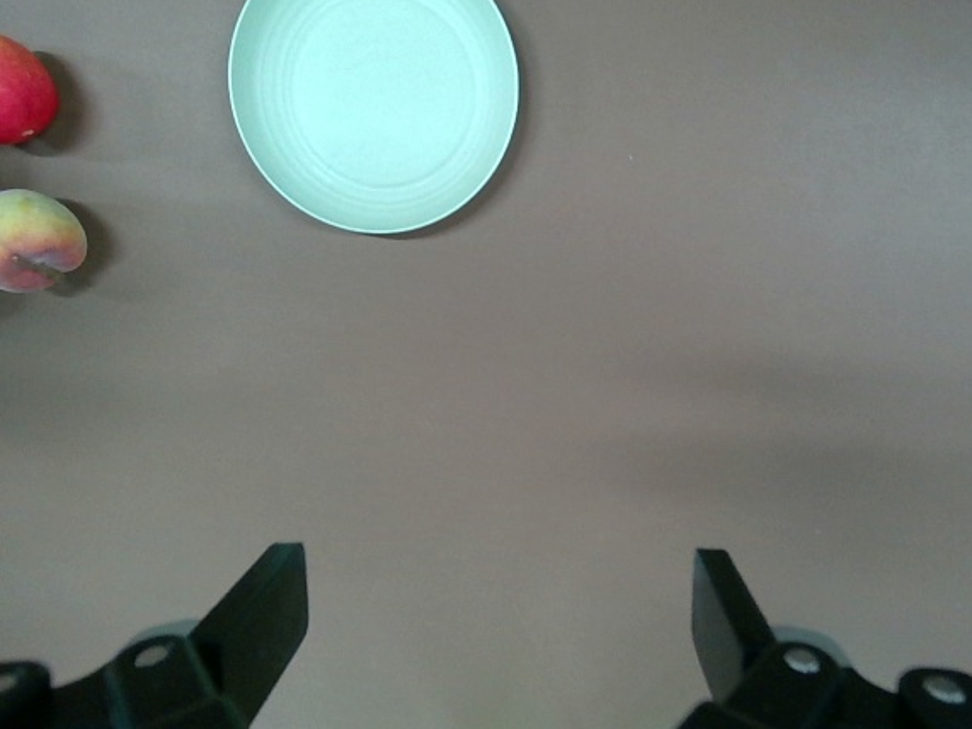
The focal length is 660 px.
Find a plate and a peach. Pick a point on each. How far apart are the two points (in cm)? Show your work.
Plate: pixel (371, 65), depth ≈ 53.1 cm
Peach: pixel (43, 239), depth ≈ 50.0 cm
Gap in the image plane ≈ 28.3 cm
Depth gap = 53.1 - 50.0 = 3.1 cm
Distance = √(gap in the image plane² + depth gap²) = √(28.3² + 3.1²) = 28.5 cm
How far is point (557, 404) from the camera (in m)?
0.582
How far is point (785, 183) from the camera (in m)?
0.548
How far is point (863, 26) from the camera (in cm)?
52.5
